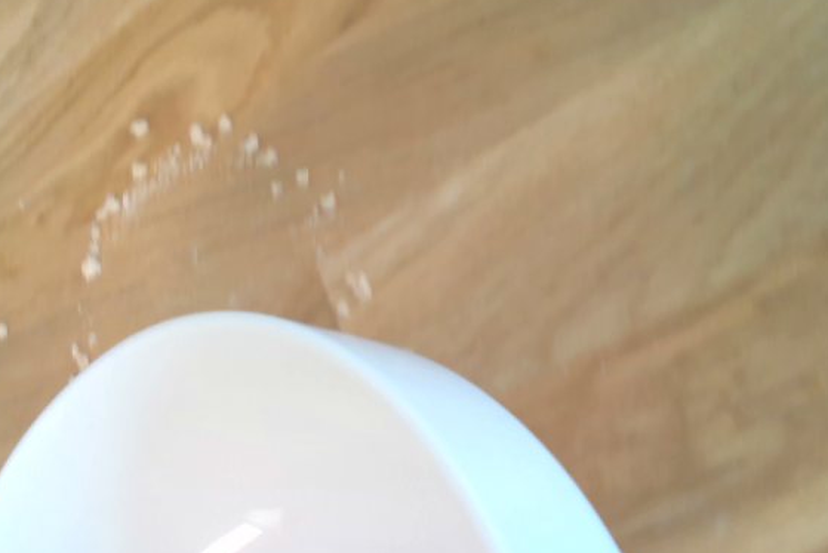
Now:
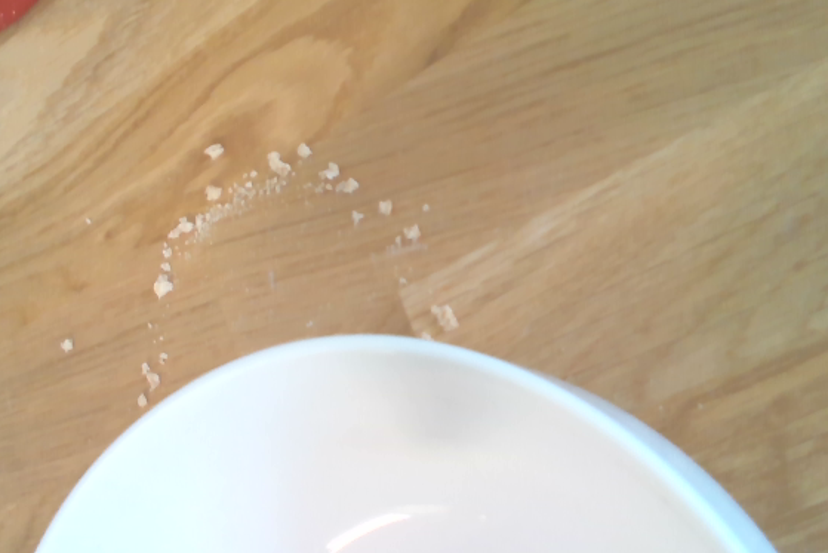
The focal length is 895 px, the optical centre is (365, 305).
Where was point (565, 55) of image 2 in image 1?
[472, 15]
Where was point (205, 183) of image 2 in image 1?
[131, 160]
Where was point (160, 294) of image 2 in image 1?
[89, 275]
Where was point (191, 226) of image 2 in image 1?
[118, 205]
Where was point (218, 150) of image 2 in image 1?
[143, 127]
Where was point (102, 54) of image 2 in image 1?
[35, 37]
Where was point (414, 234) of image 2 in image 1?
[330, 204]
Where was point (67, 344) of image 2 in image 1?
[2, 330]
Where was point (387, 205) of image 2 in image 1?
[304, 175]
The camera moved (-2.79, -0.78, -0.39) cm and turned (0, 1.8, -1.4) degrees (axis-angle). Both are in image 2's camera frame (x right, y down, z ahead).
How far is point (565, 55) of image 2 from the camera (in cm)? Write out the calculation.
In image 1: (472, 15)
Lens distortion: small
Corrected for the turn = (472, 15) rotated by (0, -1.8, 1.4) degrees = (451, 18)
Disparity in x = 451 - 565 = -114 px
Pixels from centre = 451 - 365 = 86 px
Depth = (focal length × move right - pixels from centre × move ahead) / disparity = (895 × (-2.79) - 86 × (-0.39)) / (-114) = (-2497.05 - (-33.54)) / (-114) = -2463.51 / (-114) = 21.6 cm
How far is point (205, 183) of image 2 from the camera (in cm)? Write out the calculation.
In image 1: (131, 160)
Lens distortion: small
Corrected for the turn = (131, 160) rotated by (0, -1.8, 1.4) degrees = (104, 153)
Disparity in x = 104 - 205 = -101 px
Pixels from centre = 104 - 365 = -261 px
Depth = (focal length × move right - pixels from centre × move ahead) / disparity = (895 × (-2.79) - (-261) × (-0.39)) / (-101) = (-2497.05 - 101.79) / (-101) = -2598.84 / (-101) = 25.7 cm
